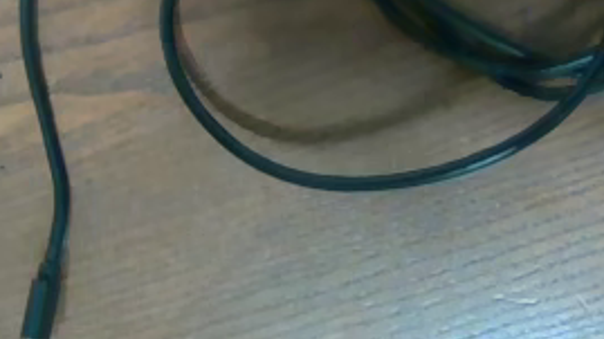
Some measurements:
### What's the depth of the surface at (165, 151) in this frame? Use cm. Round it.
About 26 centimeters from the camera.

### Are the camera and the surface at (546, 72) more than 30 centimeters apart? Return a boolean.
False

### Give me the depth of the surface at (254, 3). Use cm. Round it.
Maybe 25 centimeters.

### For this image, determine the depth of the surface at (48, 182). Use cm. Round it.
Its depth is about 26 centimeters.

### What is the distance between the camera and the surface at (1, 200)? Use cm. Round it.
I'd estimate 27 centimeters.

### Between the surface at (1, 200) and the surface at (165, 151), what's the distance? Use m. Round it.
They're about 0.06 meters apart.

